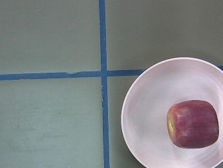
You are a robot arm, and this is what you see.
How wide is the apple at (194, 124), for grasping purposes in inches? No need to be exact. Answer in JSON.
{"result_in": 3}
